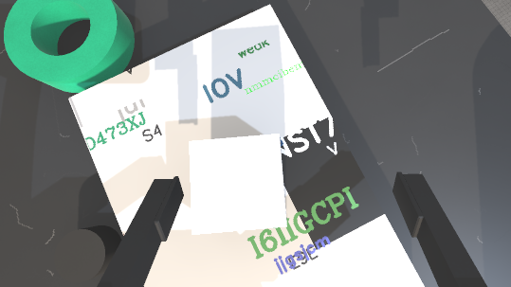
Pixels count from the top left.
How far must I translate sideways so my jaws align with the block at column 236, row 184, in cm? Left: 2 centimeters
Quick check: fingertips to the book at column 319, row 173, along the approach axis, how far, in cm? 2 centimeters
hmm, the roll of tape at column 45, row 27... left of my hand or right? Left
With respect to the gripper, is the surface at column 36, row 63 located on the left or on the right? Left
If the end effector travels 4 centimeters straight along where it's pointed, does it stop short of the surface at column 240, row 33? Yes
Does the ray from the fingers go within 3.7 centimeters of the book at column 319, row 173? Yes
